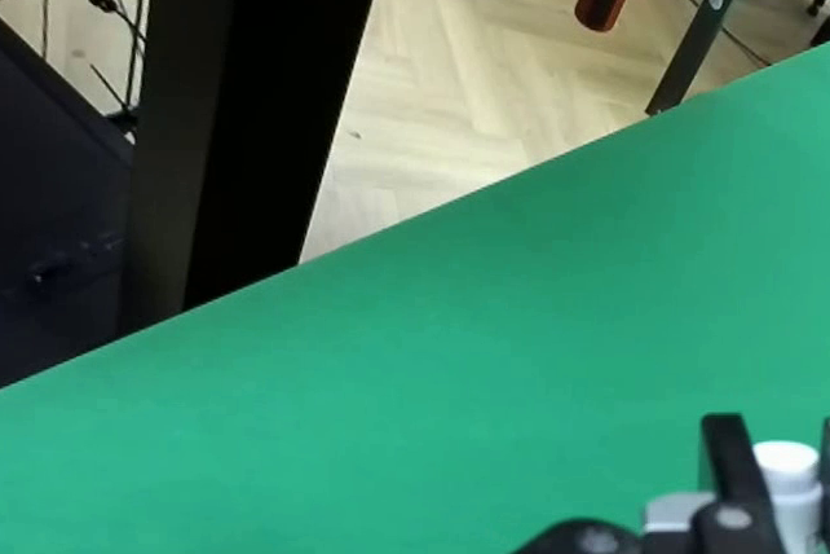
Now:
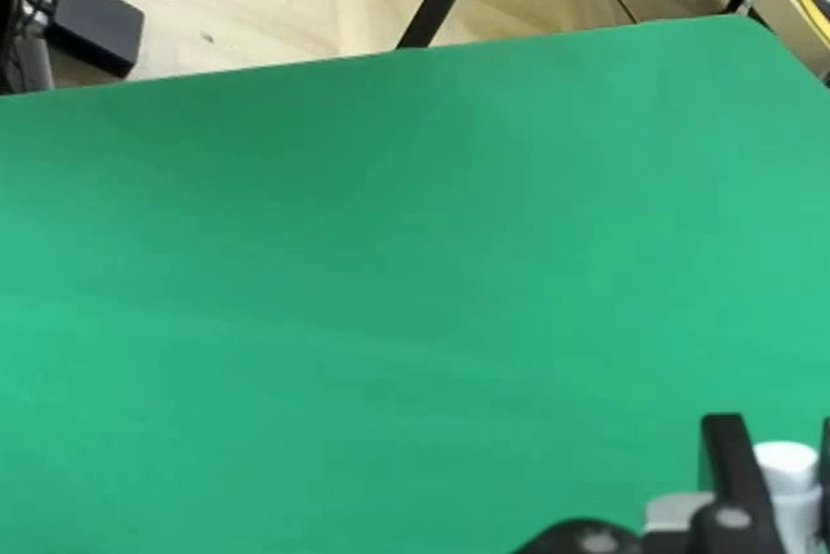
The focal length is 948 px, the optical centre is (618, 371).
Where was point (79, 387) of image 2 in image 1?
[594, 492]
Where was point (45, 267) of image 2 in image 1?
[521, 376]
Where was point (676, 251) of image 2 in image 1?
out of view
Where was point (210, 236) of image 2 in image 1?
[632, 316]
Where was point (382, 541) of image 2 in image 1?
out of view
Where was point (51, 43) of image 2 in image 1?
hidden
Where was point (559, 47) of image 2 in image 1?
[817, 64]
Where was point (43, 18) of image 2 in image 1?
hidden
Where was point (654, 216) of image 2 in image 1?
out of view
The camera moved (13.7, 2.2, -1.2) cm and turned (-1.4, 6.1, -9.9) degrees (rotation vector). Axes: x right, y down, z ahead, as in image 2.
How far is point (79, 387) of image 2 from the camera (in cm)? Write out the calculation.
In image 1: (594, 492)
Lens distortion: small
Without the rotation = (594, 492) rotated by (1.4, -6.1, 9.9) degrees = (474, 455)
Disparity in x = 474 − 79 = 395 px
Pixels from centre = 474 − 618 = -144 px
Depth = (focal length × move right − pixels from centre × move ahead) ÷ disparity = (948 × 13.7 − (-144) × (-1.2)) ÷ 395 = (12987.6 − 172.8) ÷ 395 = 12814.8 ÷ 395 = 32.4 cm
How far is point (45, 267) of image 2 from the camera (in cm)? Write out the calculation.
In image 1: (521, 376)
Lens distortion: small
Without the rotation = (521, 376) rotated by (1.4, -6.1, 9.9) degrees = (421, 327)
Disparity in x = 421 − 45 = 376 px
Pixels from centre = 421 − 618 = -197 px
Depth = (focal length × move right − pixels from centre × move ahead) ÷ disparity = (948 × 13.7 − (-197) × (-1.2)) ÷ 376 = (12987.6 − 236.4) ÷ 376 = 12751.2 ÷ 376 = 33.9 cm
